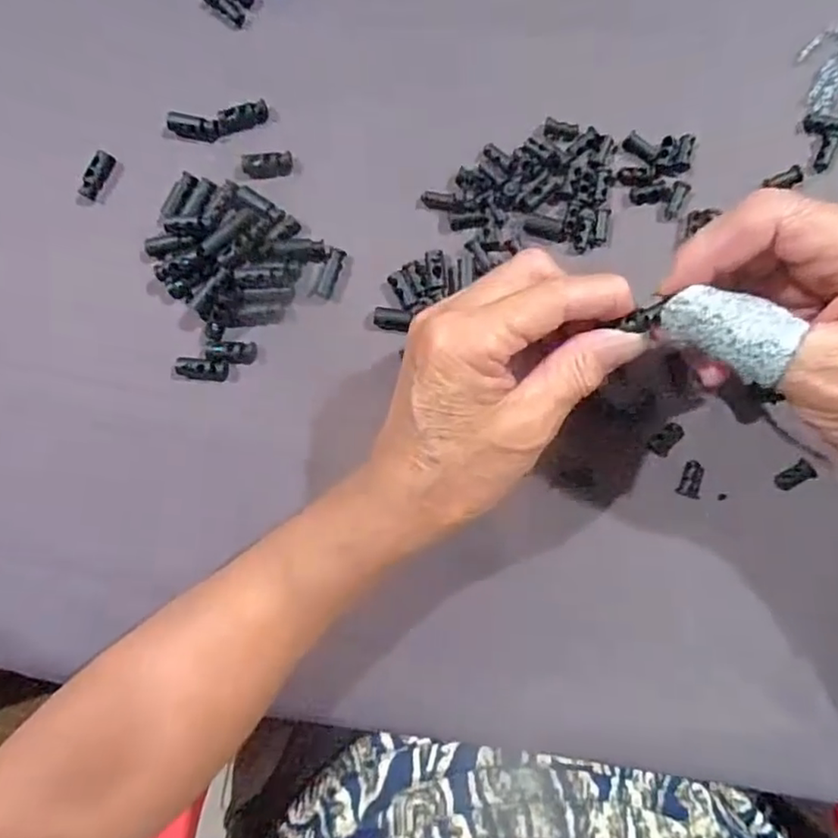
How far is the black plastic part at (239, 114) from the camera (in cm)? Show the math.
Edge pixels: (218, 123), (268, 109)
Physical size ~ 2.7 cm
Size in the image = sqrt((268 - 218)**2 + (123 - 109)**2) = 52 px
Focal length ~ 610 px
Distance = focal length * physical size / size in the image = 610 * 2.7 / 52 = 31.7 cm
